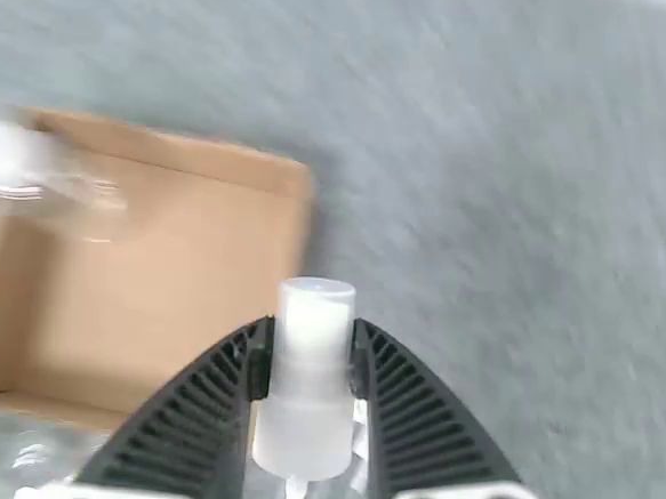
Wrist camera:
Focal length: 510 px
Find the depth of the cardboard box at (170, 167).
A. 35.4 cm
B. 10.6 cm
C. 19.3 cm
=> A
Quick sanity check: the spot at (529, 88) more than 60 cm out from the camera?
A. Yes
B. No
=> B
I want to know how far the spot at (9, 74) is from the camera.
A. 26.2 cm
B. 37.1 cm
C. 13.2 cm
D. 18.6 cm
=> B
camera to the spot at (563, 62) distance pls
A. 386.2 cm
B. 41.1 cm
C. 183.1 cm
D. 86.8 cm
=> B
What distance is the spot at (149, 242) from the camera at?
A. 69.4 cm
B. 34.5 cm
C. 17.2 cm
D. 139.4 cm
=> B
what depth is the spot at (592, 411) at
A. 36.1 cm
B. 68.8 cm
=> A
